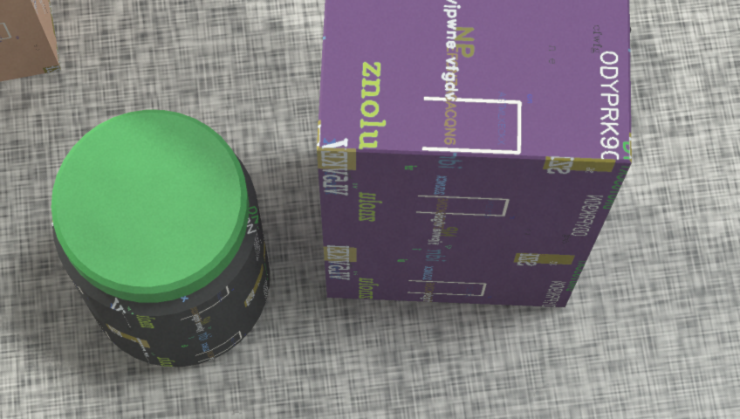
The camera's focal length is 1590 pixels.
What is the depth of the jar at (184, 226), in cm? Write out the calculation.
Real size ≈ 7.2 cm
Opposite edges: (75, 285), (254, 189)
Size in the image = √((254 − 75)² + (285 − 189)²) = 203 px
Depth = focal length × real size ÷ size in the image = 1590 × 7.2 ÷ 203 = 56.4 cm
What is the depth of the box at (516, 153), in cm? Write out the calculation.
Real size ≈ 9.7 cm
Opposite edges: (317, 153), (631, 153)
Size in the image = 631 − 317 = 314 px
Depth = focal length × real size ÷ size in the image = 1590 × 9.7 ÷ 314 = 49.1 cm
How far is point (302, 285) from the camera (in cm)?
65.1
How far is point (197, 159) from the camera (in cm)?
55.8
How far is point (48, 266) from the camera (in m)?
0.653
